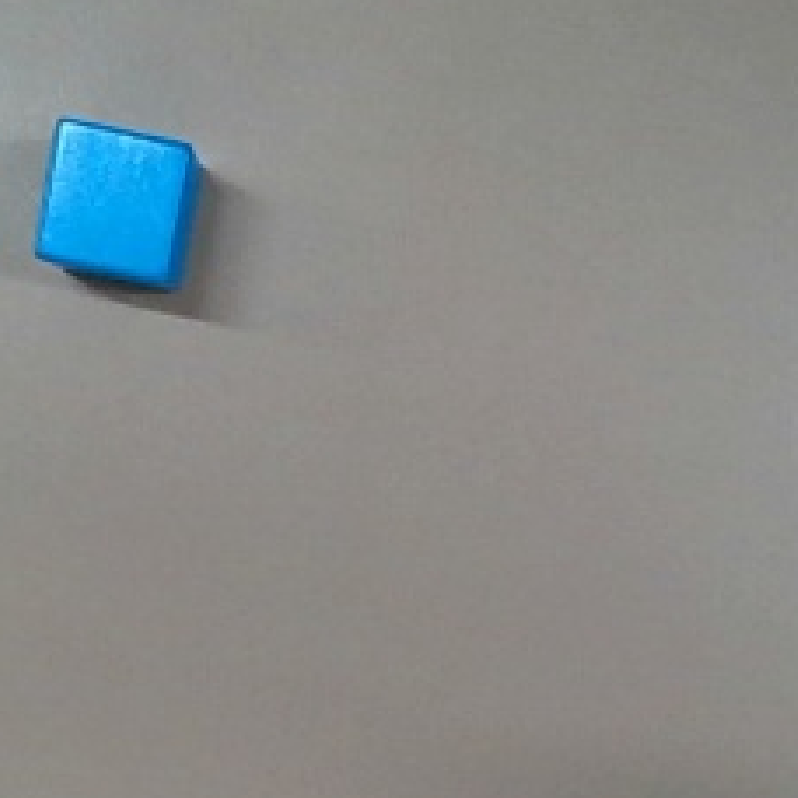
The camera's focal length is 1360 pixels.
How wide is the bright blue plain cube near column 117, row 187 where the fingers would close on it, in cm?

5.2 cm

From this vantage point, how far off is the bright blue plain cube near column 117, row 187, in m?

0.485 m

